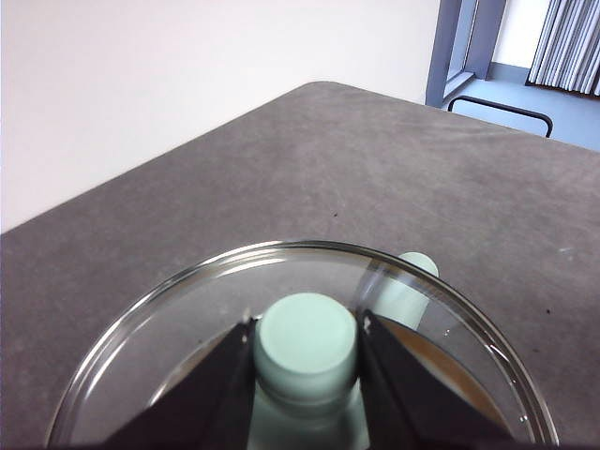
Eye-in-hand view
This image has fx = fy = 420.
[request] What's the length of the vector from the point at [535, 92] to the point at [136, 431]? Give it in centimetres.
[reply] about 328.8 centimetres
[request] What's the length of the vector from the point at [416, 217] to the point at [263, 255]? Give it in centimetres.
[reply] about 36.3 centimetres
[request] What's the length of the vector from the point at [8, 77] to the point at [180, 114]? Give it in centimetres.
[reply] about 22.5 centimetres
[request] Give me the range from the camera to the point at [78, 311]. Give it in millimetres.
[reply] about 398 millimetres
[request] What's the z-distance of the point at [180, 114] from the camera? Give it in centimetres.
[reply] about 62.5 centimetres
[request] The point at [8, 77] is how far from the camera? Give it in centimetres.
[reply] about 43.5 centimetres
